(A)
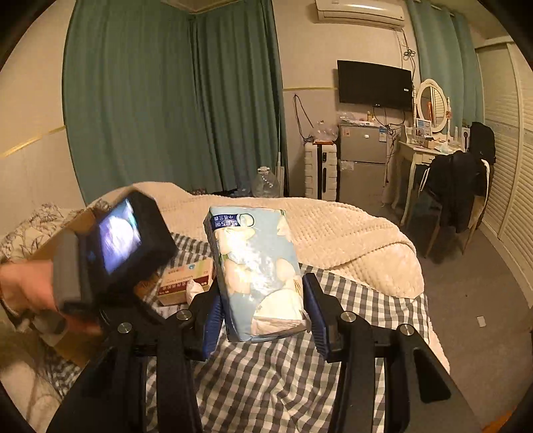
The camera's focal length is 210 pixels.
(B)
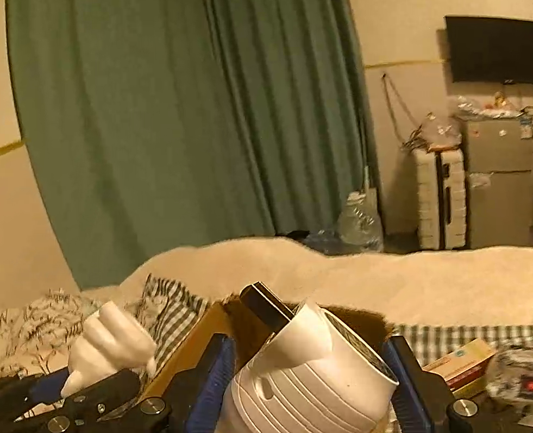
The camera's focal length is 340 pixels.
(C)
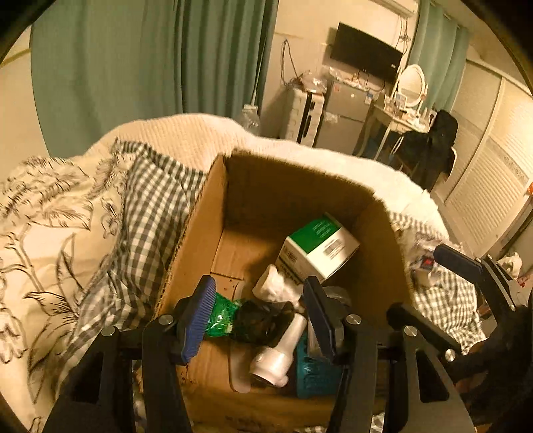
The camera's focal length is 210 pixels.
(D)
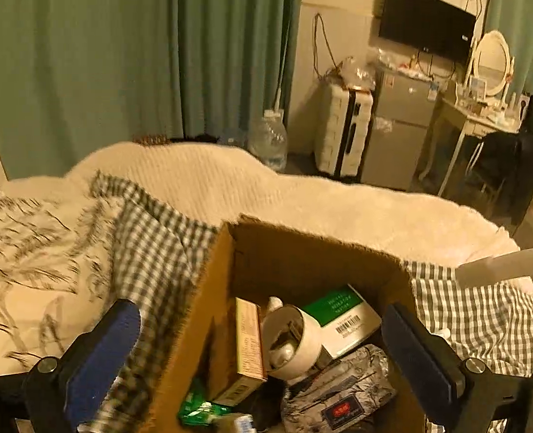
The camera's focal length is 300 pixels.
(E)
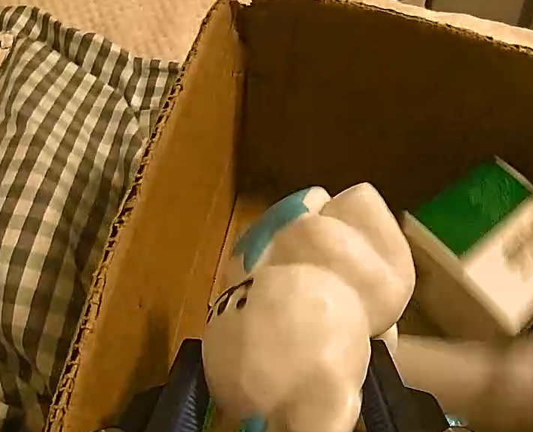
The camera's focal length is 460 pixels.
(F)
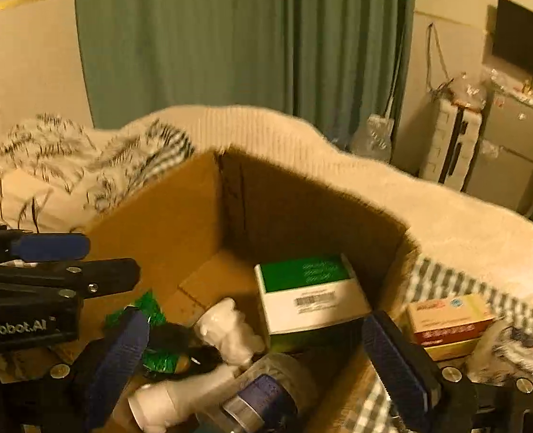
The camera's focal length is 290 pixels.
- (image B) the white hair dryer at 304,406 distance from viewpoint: 0.08 metres.
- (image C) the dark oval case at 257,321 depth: 0.22 metres.
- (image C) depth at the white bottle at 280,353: 0.20 metres.
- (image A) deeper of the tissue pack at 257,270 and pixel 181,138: Pixel 181,138.
